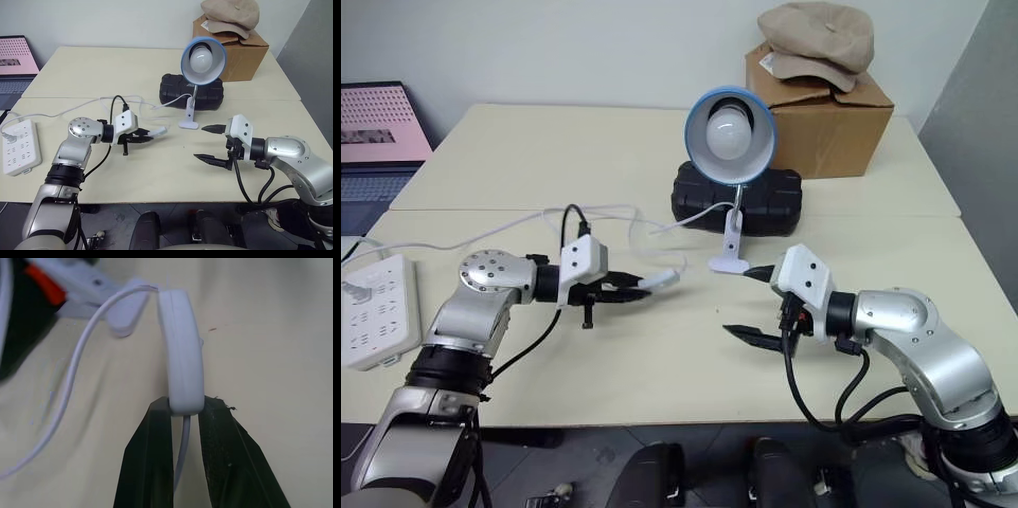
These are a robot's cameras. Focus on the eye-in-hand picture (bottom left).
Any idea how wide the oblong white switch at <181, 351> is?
0.5 inches
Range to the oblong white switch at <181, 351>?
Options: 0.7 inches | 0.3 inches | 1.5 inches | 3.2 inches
3.2 inches
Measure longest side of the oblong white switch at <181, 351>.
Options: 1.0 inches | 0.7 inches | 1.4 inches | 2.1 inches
2.1 inches
